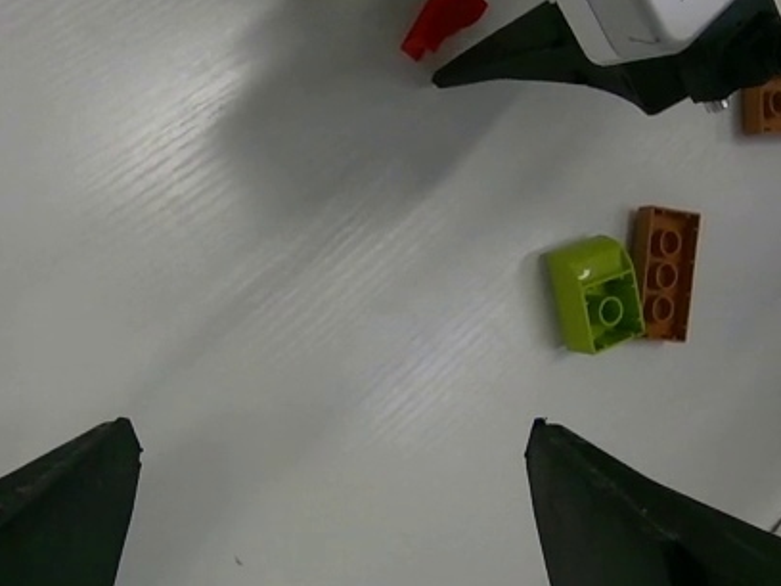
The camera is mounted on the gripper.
**Question:** If you stood in front of the camera looking at it, would the rounded yellow-green brick at (596,292) be on your right?
**Answer:** no

**Question:** To slide the rounded yellow-green brick at (596,292) away from the centre of the photo, which side of it should you push on, left or right?
**Answer:** left

